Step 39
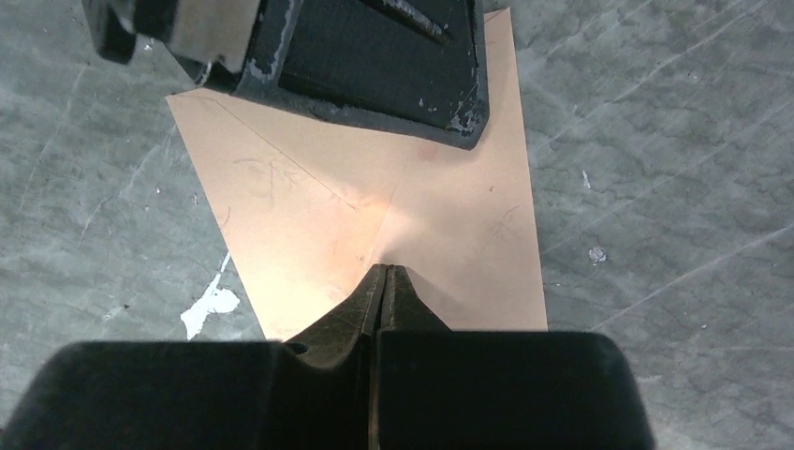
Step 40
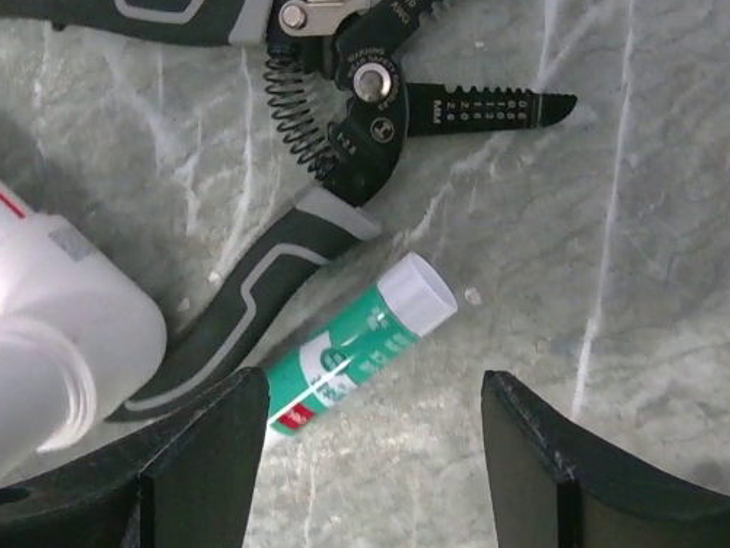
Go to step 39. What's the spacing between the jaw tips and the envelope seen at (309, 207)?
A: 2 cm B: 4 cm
B
